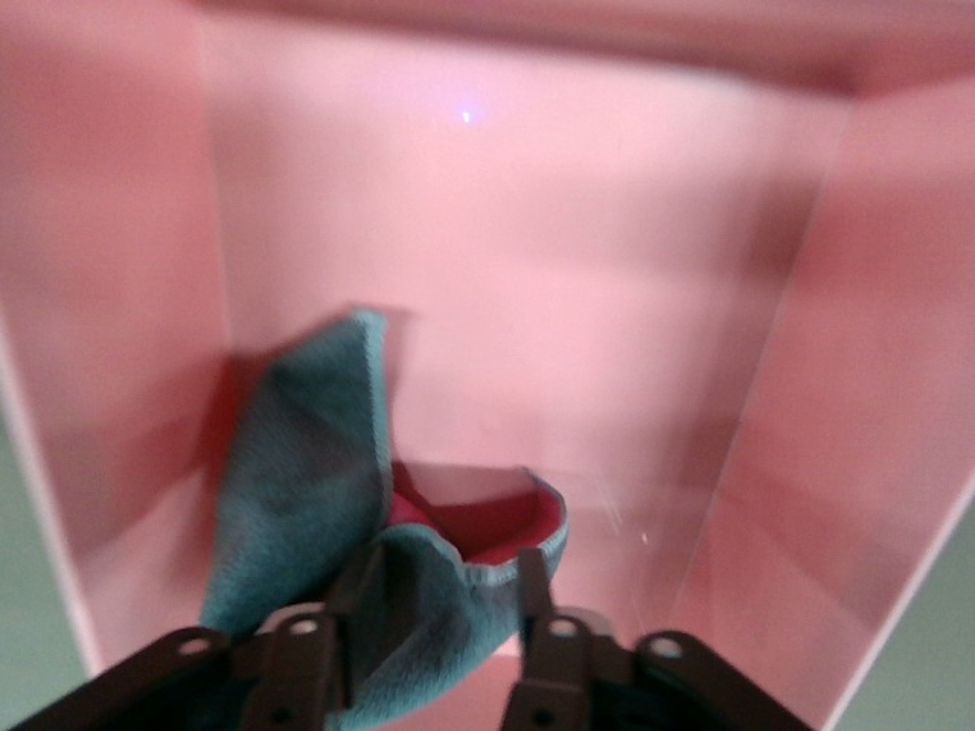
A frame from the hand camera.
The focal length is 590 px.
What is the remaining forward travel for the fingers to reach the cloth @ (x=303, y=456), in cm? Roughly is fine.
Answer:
5 cm
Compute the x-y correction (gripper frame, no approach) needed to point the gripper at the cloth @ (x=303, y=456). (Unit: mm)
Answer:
left by 57 mm; up by 22 mm
